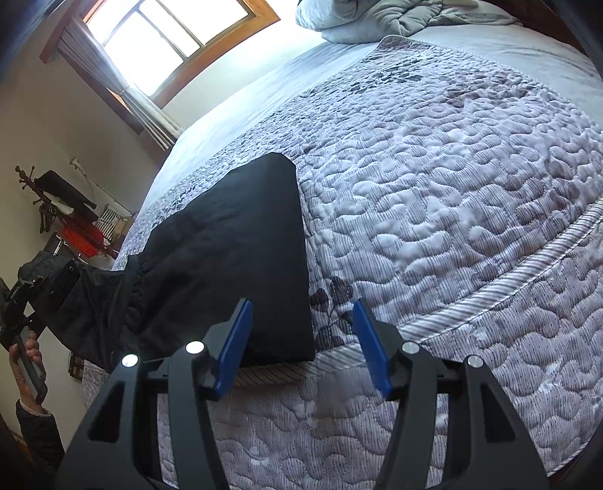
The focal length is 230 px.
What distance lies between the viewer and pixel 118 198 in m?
2.11

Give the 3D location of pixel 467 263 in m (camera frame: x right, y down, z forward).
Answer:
(0.116, 0.011, 0.134)

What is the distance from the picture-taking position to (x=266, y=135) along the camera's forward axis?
18.54 inches

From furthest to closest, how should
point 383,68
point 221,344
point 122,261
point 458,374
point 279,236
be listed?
1. point 122,261
2. point 383,68
3. point 279,236
4. point 221,344
5. point 458,374

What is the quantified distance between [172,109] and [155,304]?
2.17 meters

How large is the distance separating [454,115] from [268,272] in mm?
264

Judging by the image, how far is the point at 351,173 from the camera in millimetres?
225

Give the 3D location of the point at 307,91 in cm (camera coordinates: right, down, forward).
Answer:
(1.1, -42.7, 53.2)

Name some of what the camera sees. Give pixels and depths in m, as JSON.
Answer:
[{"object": "bed", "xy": [452, 188], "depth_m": 0.157}, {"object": "pants", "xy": [241, 256], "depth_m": 0.176}]

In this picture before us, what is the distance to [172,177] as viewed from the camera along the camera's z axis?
0.82 m

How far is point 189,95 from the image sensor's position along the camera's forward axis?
152.6cm

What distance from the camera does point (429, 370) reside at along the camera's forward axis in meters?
0.06

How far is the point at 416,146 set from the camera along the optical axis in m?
0.20

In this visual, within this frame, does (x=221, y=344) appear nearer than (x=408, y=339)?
Yes

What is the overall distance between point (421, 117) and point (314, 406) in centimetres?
30.6

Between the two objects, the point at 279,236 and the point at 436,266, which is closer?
the point at 436,266

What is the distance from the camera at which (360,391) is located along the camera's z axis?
129mm

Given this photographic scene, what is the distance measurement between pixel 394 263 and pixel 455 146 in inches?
5.26
